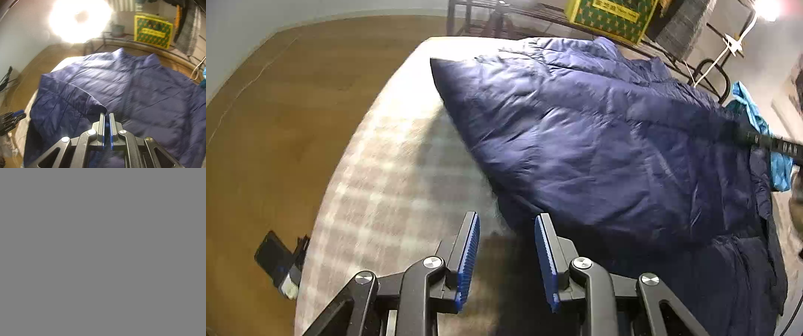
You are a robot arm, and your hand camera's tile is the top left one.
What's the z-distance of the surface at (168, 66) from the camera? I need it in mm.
About 788 millimetres.
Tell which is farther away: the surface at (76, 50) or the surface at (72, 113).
The surface at (76, 50).
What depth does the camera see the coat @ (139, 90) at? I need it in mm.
About 245 millimetres.
